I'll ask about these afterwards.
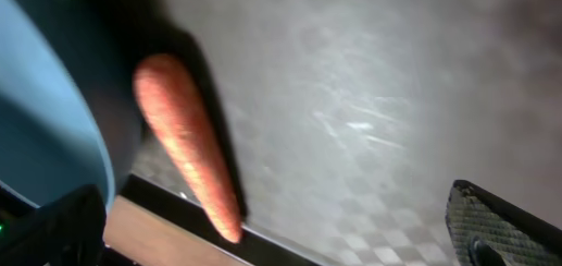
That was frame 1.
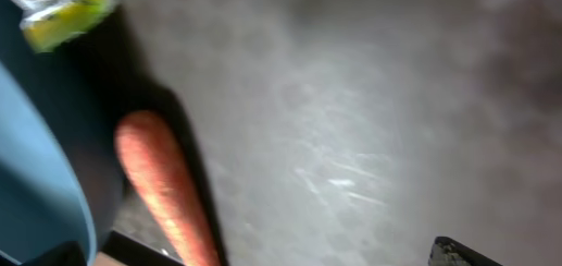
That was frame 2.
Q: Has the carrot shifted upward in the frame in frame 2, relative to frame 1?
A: No
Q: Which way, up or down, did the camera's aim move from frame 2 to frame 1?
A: Down
